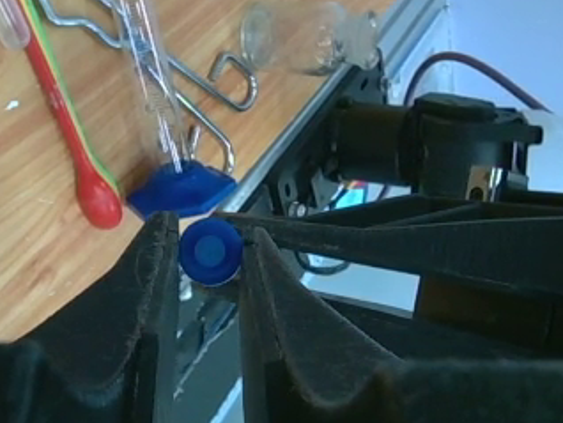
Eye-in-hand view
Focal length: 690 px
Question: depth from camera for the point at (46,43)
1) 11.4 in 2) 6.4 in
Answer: 1

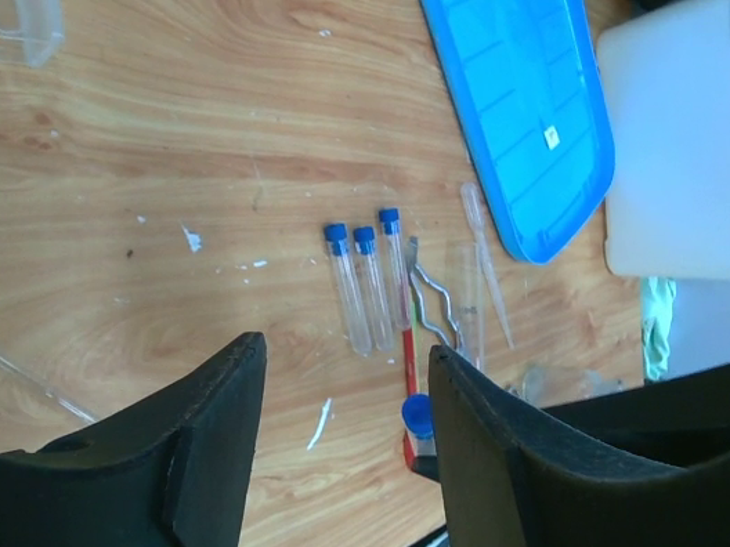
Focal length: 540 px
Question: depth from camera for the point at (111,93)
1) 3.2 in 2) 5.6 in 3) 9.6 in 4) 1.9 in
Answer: 3

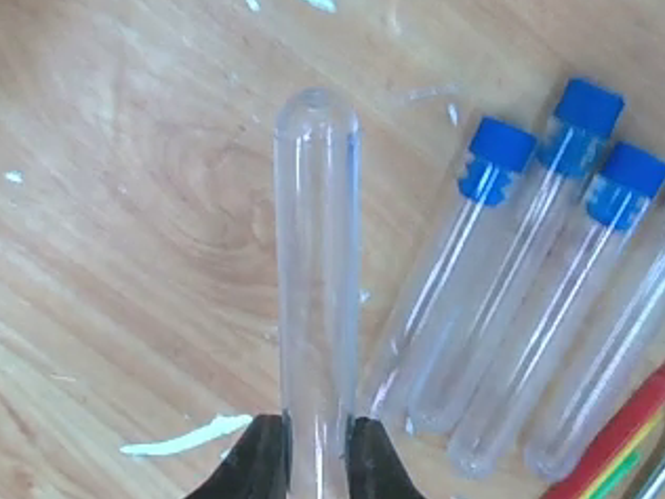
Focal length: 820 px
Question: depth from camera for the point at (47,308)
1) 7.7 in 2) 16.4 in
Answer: 1

